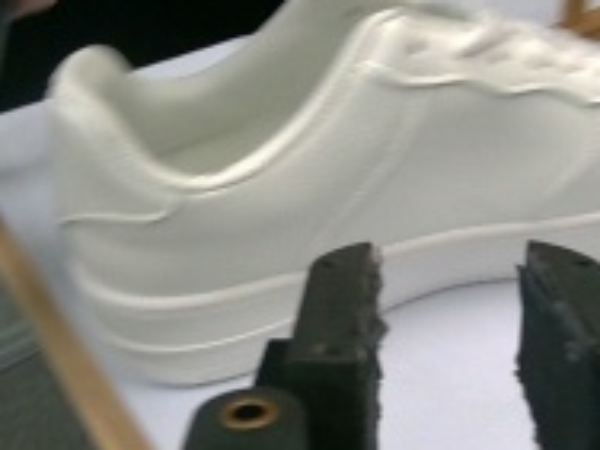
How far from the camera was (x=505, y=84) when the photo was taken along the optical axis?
210mm

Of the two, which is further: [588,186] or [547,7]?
[547,7]

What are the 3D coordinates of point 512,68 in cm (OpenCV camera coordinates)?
(6.7, -4.9, 21.4)

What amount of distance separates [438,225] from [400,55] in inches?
2.33

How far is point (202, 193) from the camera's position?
0.657ft

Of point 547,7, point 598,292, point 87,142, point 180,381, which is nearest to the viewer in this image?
point 598,292

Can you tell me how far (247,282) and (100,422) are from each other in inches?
2.78

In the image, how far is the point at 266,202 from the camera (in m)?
0.206

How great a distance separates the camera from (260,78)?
255mm

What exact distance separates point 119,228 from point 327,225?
6.1cm

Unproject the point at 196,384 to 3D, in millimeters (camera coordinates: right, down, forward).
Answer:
(-35, 55, 241)

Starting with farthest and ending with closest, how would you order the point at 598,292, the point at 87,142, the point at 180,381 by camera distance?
the point at 180,381, the point at 87,142, the point at 598,292

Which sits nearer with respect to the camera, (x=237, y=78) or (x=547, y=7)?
(x=237, y=78)

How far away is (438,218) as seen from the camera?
0.227 metres

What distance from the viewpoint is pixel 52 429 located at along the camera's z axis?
1088 millimetres

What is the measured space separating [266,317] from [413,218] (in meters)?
0.058

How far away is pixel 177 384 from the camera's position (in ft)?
0.795

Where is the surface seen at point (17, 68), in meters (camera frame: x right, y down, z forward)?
(-0.441, -0.246, 1.179)

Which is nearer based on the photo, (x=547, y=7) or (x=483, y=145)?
(x=483, y=145)

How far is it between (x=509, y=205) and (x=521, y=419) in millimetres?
72

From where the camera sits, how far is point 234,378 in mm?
241

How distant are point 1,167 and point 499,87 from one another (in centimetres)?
27.5

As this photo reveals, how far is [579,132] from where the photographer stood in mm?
222
